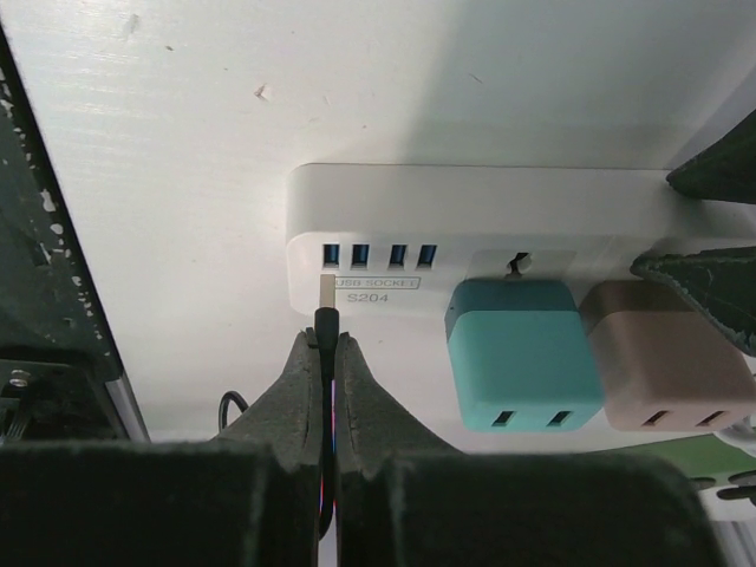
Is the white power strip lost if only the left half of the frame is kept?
Yes.
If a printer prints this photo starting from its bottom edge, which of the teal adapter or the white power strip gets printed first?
The teal adapter.
